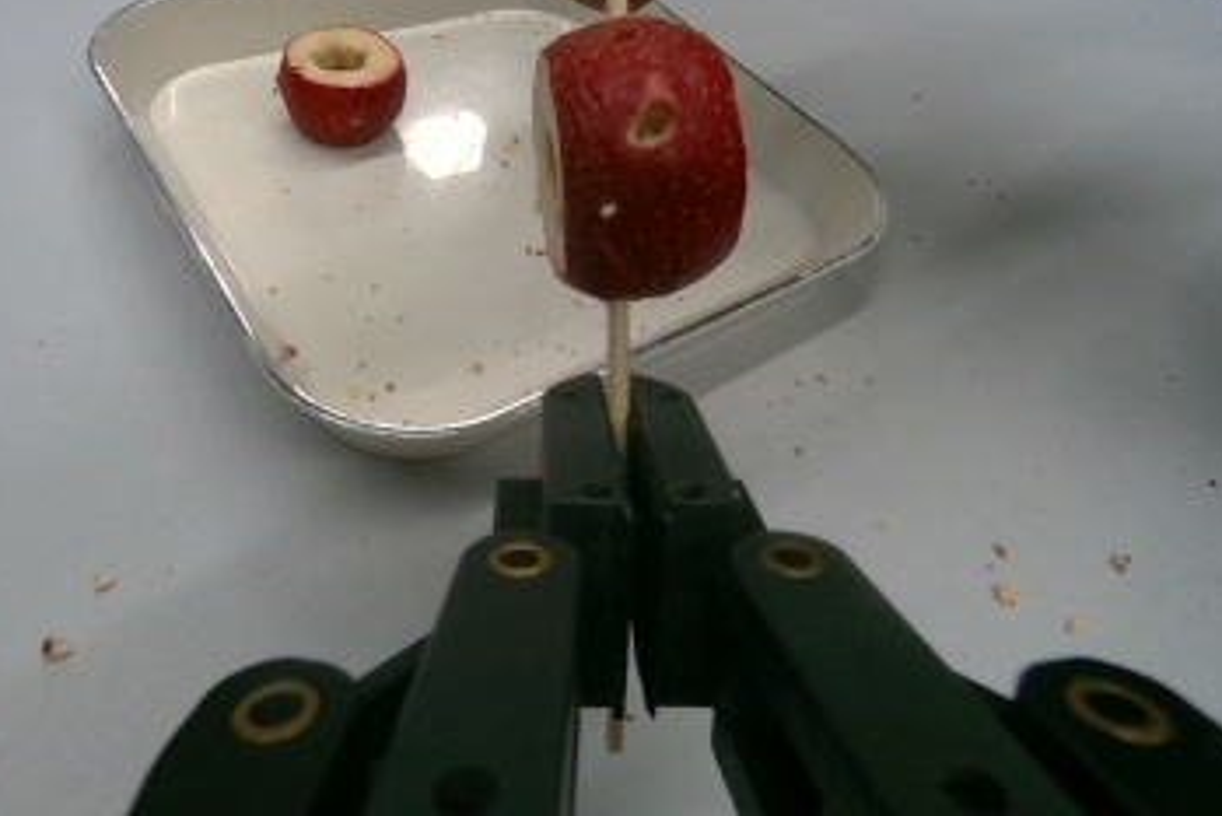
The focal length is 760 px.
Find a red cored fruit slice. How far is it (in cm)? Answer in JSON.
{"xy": [341, 75], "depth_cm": 17.3}
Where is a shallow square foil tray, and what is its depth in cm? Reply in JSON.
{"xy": [411, 316], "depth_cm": 15.6}
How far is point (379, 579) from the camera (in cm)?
12.5
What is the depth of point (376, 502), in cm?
13.4
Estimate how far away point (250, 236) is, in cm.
16.4
